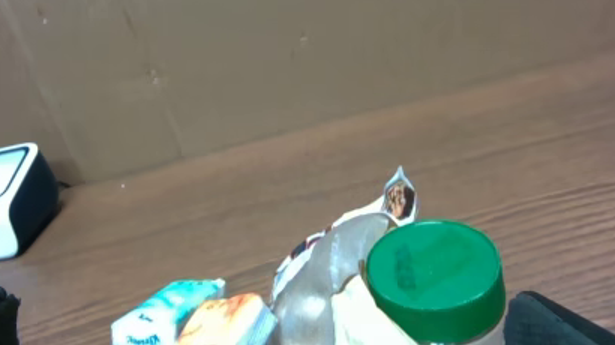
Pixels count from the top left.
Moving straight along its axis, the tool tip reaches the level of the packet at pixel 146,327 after 159 mm.
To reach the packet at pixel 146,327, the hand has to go left.
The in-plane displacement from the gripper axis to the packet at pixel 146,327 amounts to 82 mm left and 169 mm down.
